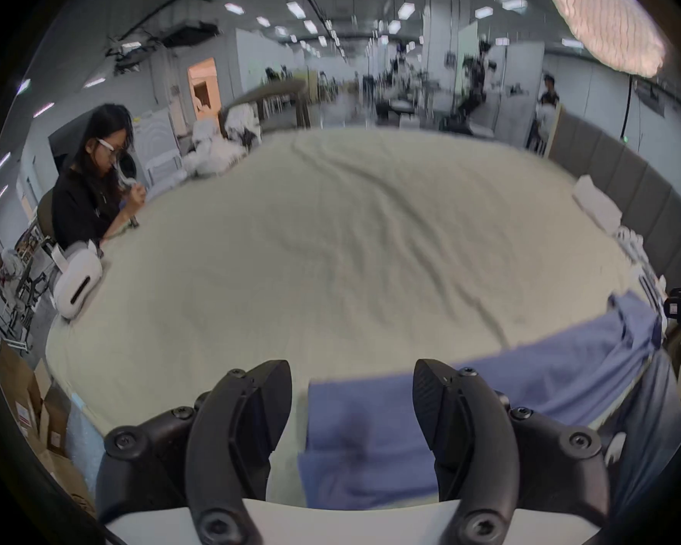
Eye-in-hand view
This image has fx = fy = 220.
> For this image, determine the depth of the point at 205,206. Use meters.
0.422
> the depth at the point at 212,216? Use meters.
0.388
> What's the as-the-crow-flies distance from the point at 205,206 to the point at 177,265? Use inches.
7.4
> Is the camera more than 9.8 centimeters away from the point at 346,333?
Yes.
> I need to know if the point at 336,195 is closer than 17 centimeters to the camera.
No.
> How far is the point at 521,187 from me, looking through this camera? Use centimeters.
46.2
